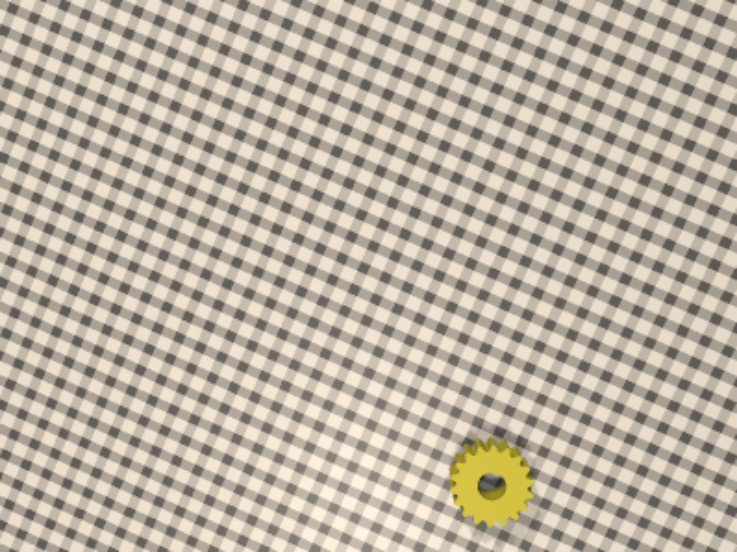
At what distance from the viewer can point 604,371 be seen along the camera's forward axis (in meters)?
0.427

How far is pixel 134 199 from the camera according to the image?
426 millimetres

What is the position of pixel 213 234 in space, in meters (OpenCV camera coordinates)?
(-0.075, -0.020, 0.426)

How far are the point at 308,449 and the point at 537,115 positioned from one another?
194 millimetres

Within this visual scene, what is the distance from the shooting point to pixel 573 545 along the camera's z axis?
1.443ft

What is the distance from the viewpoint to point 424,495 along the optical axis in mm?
440

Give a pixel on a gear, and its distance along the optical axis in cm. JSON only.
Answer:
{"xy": [491, 499], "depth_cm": 42.7}

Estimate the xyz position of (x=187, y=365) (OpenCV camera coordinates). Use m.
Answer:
(-0.088, 0.044, 0.436)

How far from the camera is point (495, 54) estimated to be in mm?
408

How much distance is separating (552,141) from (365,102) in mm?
89

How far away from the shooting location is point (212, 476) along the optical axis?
443 millimetres

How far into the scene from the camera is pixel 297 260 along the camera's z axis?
1.399 ft

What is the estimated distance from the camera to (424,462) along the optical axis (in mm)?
437
